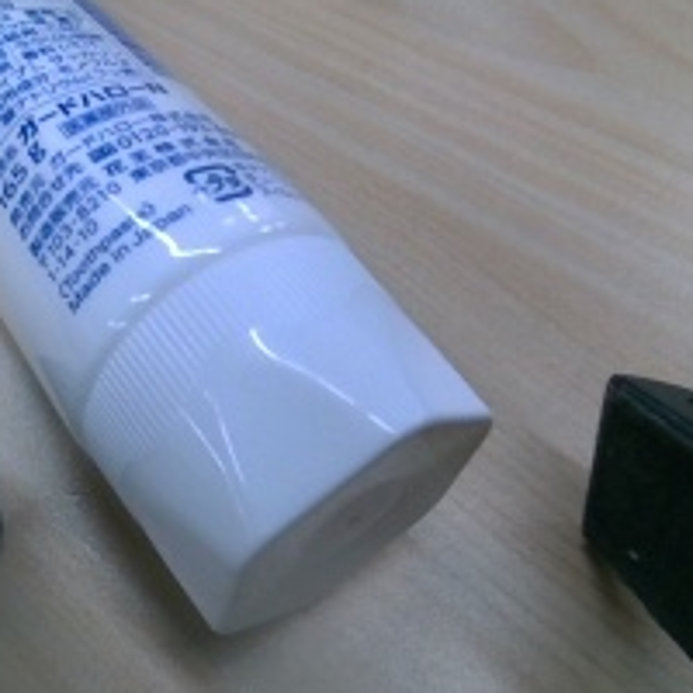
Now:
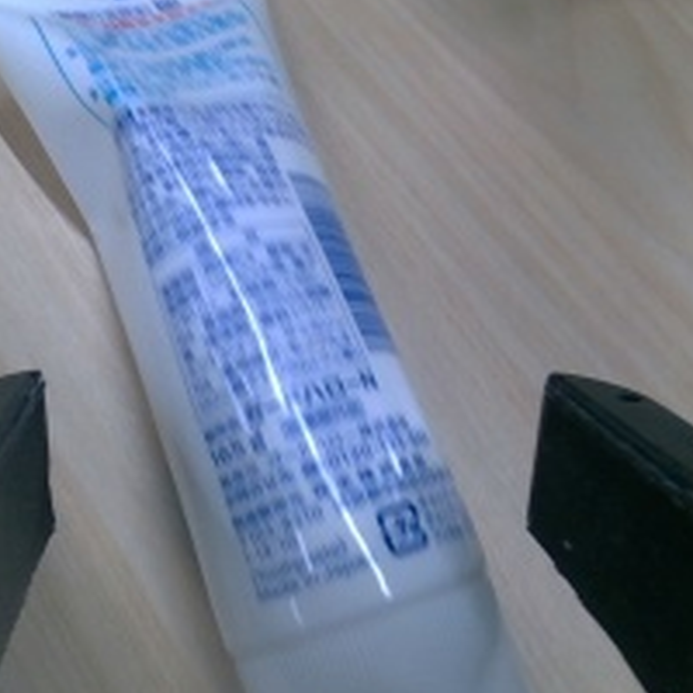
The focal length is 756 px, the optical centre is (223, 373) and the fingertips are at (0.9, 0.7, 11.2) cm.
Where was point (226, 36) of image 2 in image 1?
out of view
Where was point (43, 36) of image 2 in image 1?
out of view
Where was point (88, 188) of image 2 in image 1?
out of view
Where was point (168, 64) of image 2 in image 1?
out of view
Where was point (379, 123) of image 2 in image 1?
[168, 14]
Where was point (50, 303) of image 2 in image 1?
out of view
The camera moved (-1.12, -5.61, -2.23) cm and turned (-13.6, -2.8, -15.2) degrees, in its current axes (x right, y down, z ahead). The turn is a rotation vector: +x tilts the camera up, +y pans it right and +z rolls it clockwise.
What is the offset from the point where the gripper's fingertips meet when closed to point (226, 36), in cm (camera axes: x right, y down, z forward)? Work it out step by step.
Same point in image 1: out of view, so can't triangulate
Depth ≈ 13.5 cm
Right of the camera = (x - centre x) × depth / focal length = (226 - 223) × 13.5 / 756 = 0.1 cm
Down from the camera = (y - centre y) × depth / focal length = (36 - 373) × 13.5 / 756 = -6.0 cm
From the fingertips = (right, down, depth) - fingertips = (0.1, -6.0, 13.5) - (0.9, 0.7, 11.2) = (-0.8, -6.7, 2.3) cm
Would closing now pinch that exact spot? no
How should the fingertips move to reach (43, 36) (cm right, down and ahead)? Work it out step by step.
Same point in image 1: out of view, so can't triangulate
Depth ≈ 12.8 cm
Right of the camera = (x - centre x) × depth / focal length = (43 - 223) × 12.8 / 756 = -3.0 cm
Down from the camera = (y - centre y) × depth / focal length = (36 - 373) × 12.8 / 756 = -5.7 cm
From the fingertips = (right, down, depth) - fingertips = (-3.0, -5.7, 12.8) - (0.9, 0.7, 11.2) = (-3.9, -6.4, 1.6) cm
Would closing now pinch that exact spot? no
